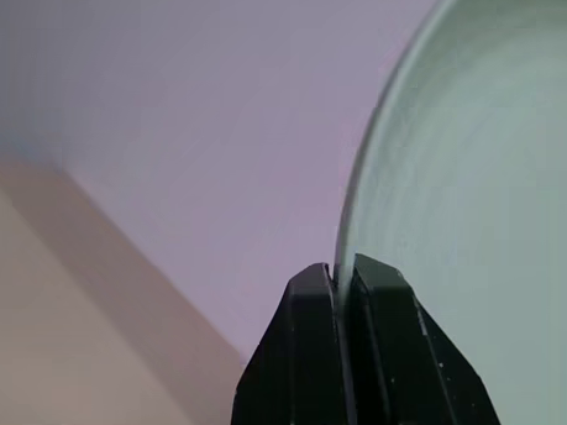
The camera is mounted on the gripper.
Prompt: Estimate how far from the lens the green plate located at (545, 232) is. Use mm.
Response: 128 millimeters

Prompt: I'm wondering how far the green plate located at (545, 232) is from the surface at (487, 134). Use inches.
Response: 1.2 inches

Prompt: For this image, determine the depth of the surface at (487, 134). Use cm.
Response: 12.3 centimeters

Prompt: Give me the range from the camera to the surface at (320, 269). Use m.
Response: 0.083 meters

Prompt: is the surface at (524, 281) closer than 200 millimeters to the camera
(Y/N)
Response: Y

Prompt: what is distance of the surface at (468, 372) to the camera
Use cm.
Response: 6.5 centimeters

